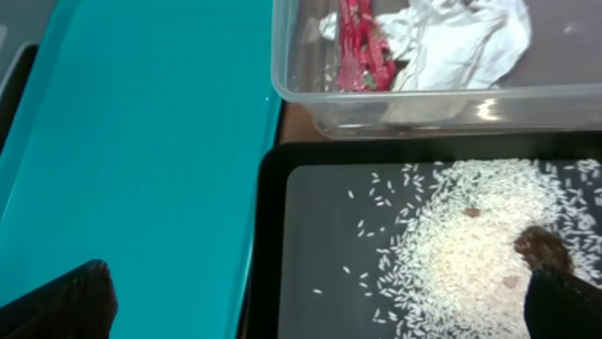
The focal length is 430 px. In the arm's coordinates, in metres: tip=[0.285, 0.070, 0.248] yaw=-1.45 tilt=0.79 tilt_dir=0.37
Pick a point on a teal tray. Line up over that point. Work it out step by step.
Teal tray: at (140, 141)
Going straight down, the gripper lands at: (397, 279)
Error right in the picture: about -0.247 m
Error up in the picture: about 0.127 m
Picture right, in the arm's axes = (cos(yaw), sin(yaw)) = (cos(-1.45), sin(-1.45)) = (0.121, -0.993)
Picture up, in the arm's axes = (-sin(yaw), cos(yaw)) = (0.993, 0.121)
Move = error right * picture right + error up * picture up = -0.247 * (0.121, -0.993) + 0.127 * (0.993, 0.121) = (0.096, 0.261) m
Goal = tip + move = (0.285, 0.070) + (0.096, 0.261) = (0.381, 0.331) m
Distance to move = sqrt(0.096^2 + 0.261^2) = 0.278 m
Already lined up (within 0.02 m)? 0.278 >= 0.02, so no
